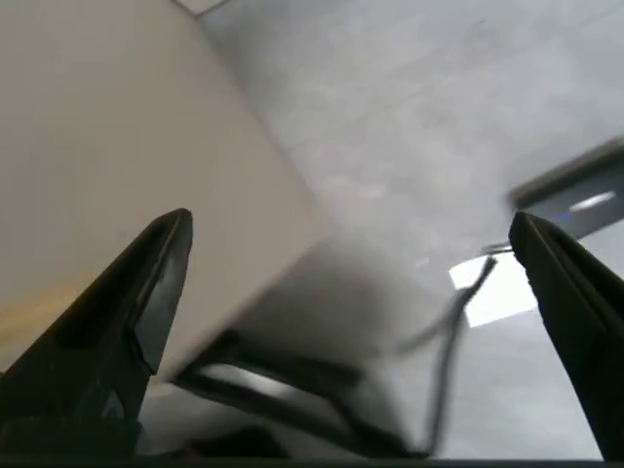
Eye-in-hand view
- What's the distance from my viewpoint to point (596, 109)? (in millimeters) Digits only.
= 645
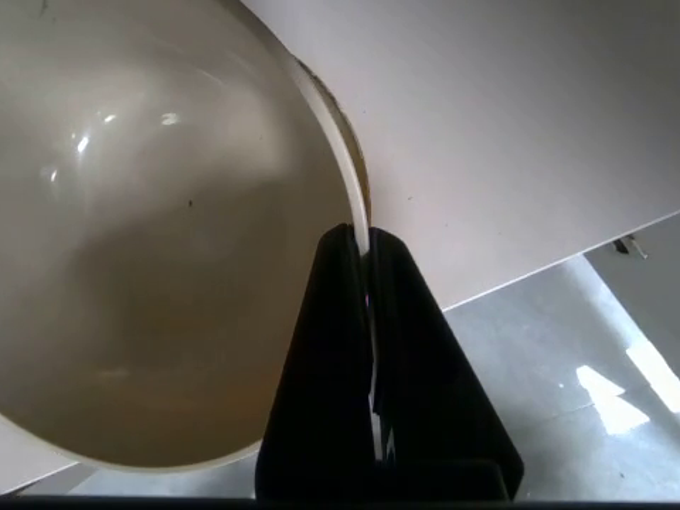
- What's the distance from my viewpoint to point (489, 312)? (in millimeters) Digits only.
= 584
